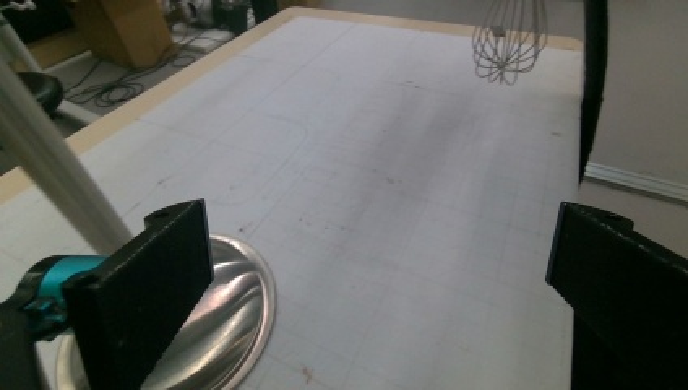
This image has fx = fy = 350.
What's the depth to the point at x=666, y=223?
about 1041 millimeters
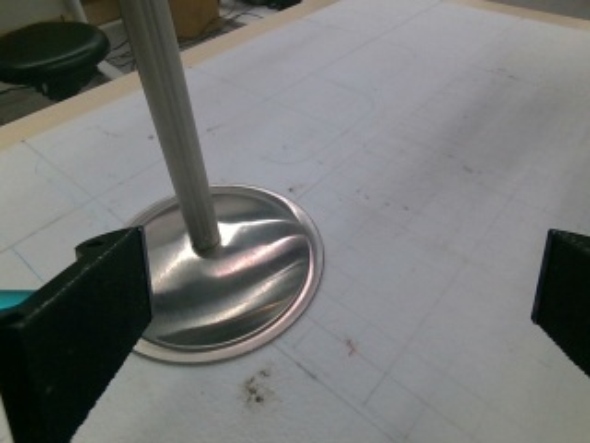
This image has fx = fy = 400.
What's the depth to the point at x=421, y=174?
about 325 millimeters
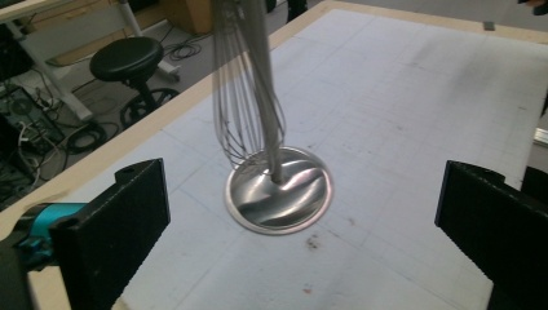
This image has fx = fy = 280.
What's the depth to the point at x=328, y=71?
about 568 millimeters
